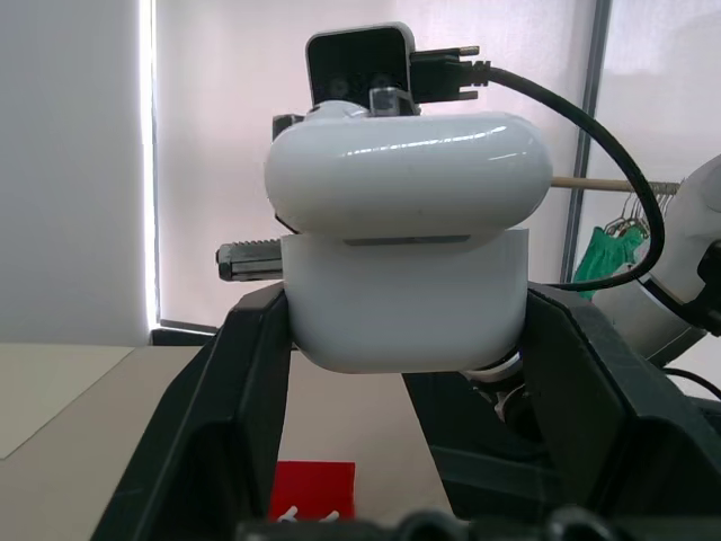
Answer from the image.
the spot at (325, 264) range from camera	3.4 in
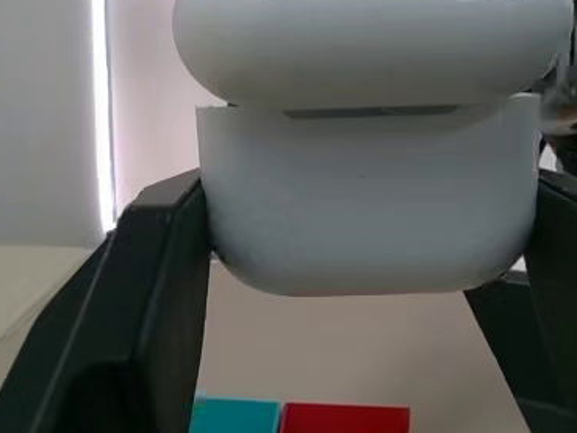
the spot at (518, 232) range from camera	3.5 in
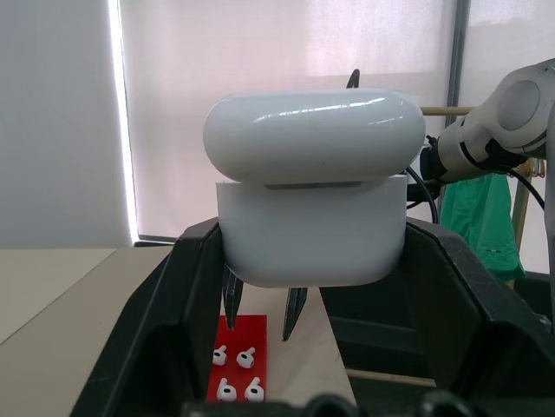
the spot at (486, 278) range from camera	2.6 in
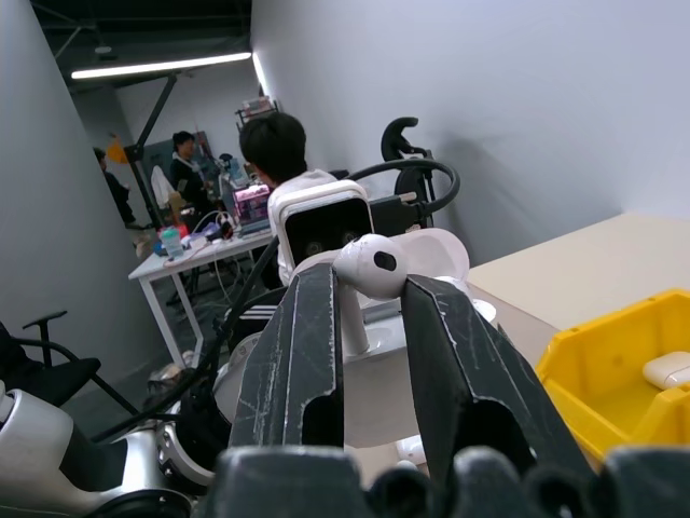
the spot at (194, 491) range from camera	11.1 in
